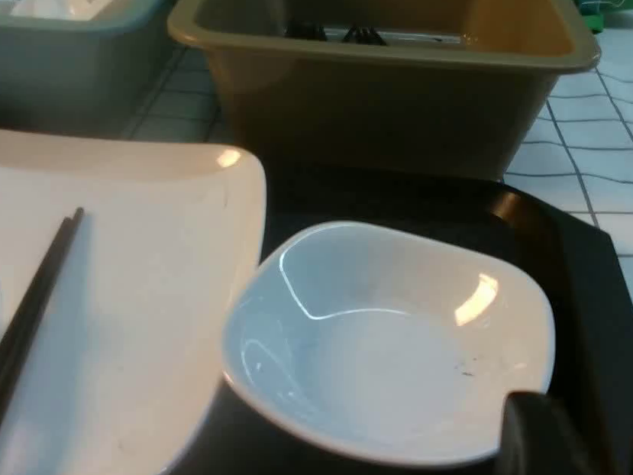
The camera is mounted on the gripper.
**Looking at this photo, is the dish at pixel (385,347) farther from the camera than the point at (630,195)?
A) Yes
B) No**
B)

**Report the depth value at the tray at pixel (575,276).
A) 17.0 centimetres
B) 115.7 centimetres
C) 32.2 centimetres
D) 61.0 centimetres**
C)

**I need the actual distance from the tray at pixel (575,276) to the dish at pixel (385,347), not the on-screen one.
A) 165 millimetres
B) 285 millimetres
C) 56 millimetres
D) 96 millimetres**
D)

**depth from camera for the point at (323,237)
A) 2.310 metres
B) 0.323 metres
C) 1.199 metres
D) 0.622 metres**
B)

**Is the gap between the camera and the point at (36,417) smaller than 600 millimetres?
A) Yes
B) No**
A)

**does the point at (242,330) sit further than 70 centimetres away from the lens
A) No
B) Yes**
A)

